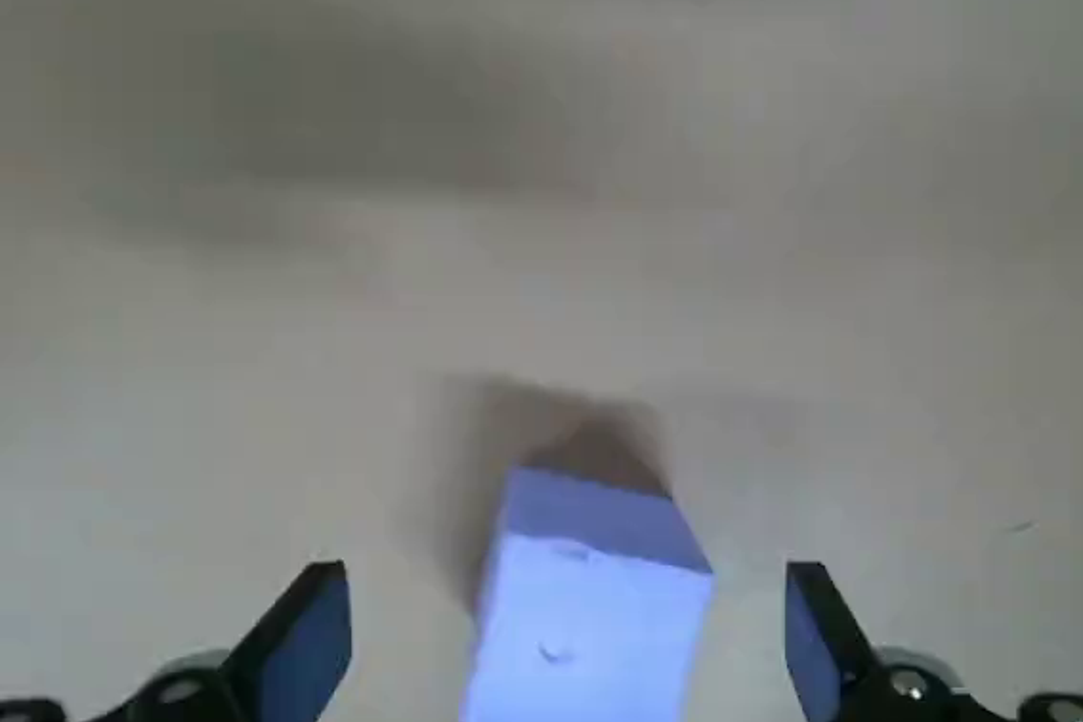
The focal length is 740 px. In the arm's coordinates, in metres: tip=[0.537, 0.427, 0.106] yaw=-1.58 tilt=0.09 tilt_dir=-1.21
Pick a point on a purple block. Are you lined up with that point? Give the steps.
Purple block: at (596, 591)
Where the gripper would land: (564, 445)
Gap right in the picture ≈ 0.007 m
Gap up in the picture ≈ -0.024 m
Picture right, in the arm's axes = (cos(yaw), sin(yaw)) = (cos(-1.58), sin(-1.58)) = (-0.009, -1.000)
Picture up, in the arm's axes = (-sin(yaw), cos(yaw)) = (1.000, -0.009)
Move = gap right × picture right + gap up × picture up = 0.007 × (-0.009, -1.000) + (-0.024) × (1.000, -0.009) = (-0.024, -0.007) m
Goal = tip + move = (0.537, 0.427) + (-0.024, -0.007) = (0.513, 0.420) m
Length of the move = √((-0.024)² + (-0.007)²) = 0.025 m
Lined up (within 0.02 m)? 0.025 ≥ 0.02, so no
